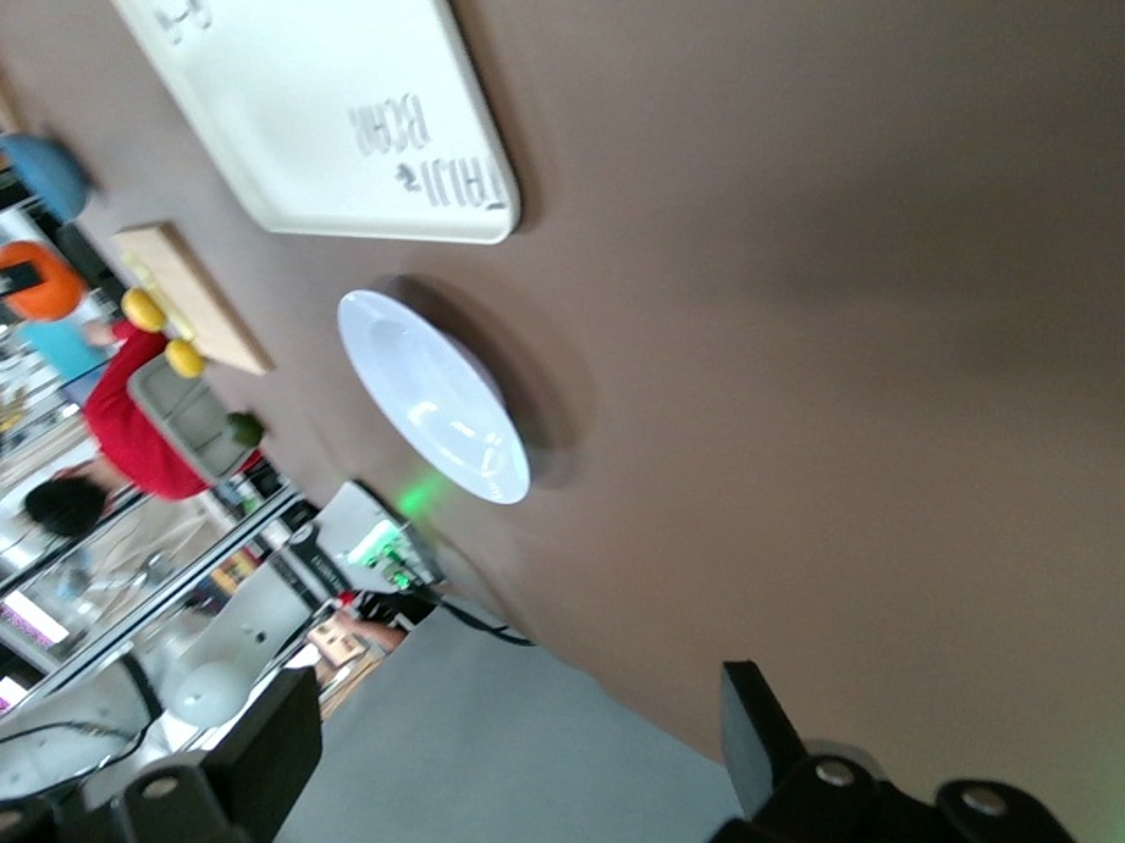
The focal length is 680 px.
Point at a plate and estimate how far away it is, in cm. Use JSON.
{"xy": [424, 385], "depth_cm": 60.9}
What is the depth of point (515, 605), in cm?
94.4
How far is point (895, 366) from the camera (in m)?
0.281
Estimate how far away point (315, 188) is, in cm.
52.2
